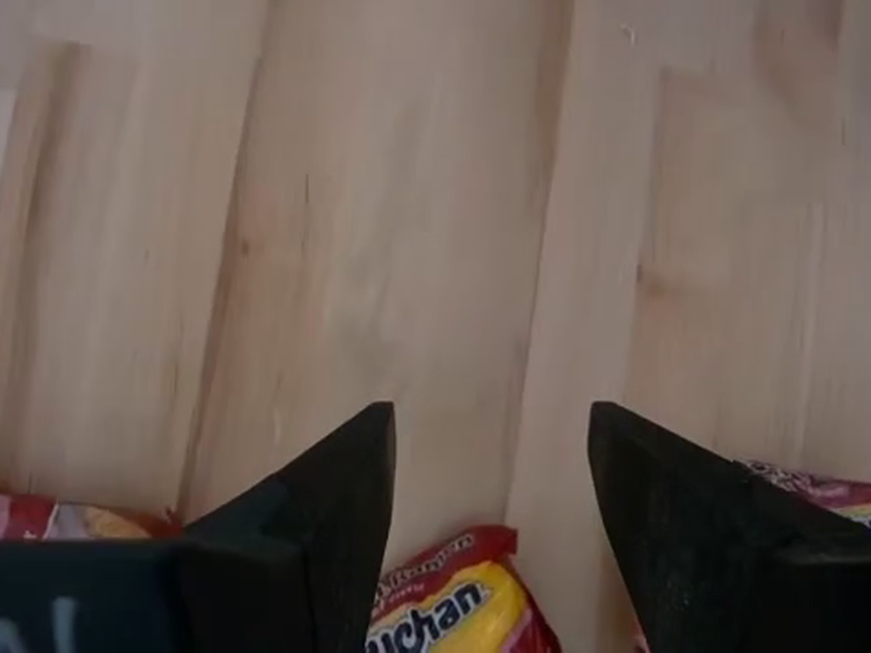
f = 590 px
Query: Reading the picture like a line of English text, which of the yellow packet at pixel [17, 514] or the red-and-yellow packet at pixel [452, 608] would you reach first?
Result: the yellow packet
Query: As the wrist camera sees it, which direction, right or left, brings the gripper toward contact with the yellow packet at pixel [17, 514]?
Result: left
